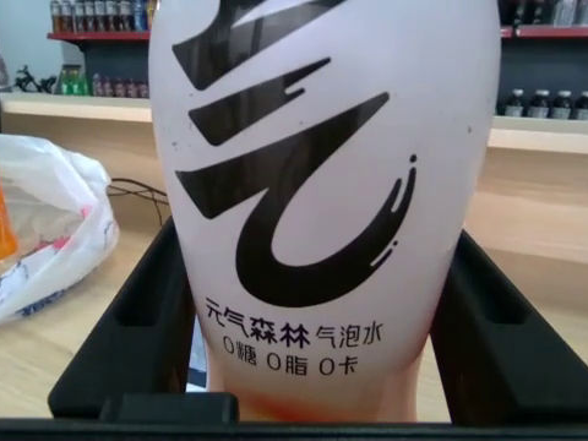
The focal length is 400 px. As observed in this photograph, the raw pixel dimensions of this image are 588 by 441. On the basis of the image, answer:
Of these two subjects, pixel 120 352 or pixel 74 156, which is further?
pixel 74 156

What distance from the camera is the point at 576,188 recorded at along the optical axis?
483mm

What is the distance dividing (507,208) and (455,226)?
1.638 feet

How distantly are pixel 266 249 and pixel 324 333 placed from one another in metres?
0.022

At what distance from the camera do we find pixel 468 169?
0.073 m

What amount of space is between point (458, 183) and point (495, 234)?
519mm

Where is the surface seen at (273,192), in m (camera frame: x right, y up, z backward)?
(-0.004, 0.005, -0.067)

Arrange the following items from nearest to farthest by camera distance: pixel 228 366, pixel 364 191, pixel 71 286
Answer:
pixel 364 191 < pixel 228 366 < pixel 71 286

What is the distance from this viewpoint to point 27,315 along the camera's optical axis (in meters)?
0.385

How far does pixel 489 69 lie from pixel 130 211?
66.6cm

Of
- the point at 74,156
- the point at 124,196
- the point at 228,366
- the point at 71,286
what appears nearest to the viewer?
the point at 228,366

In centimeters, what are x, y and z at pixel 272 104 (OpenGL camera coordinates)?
(-0.3, 1.8, -6.1)

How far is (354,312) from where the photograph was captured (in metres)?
0.078

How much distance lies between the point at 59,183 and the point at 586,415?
569 mm

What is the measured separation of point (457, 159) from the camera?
0.070 meters

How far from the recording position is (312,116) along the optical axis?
6.1cm

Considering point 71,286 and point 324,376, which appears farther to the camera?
point 71,286

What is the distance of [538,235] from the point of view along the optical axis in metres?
0.518

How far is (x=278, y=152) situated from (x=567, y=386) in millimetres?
62

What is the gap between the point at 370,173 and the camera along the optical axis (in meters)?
0.065

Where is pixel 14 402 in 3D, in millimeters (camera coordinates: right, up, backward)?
(-212, -138, -290)

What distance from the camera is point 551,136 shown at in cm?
40.2

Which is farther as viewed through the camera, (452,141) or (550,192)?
(550,192)
